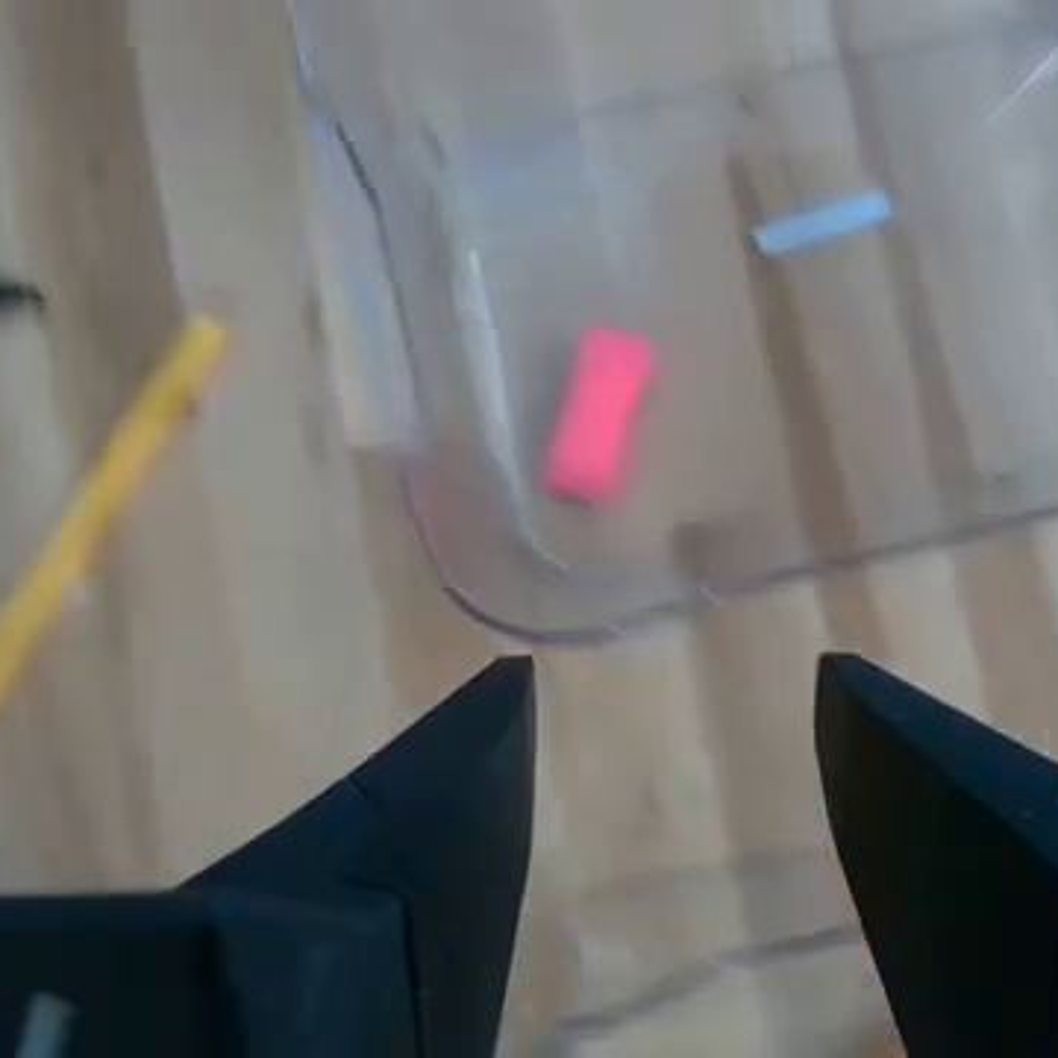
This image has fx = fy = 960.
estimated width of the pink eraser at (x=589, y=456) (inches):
0.9
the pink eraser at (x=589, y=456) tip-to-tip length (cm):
5.4
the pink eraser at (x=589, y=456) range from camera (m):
0.295
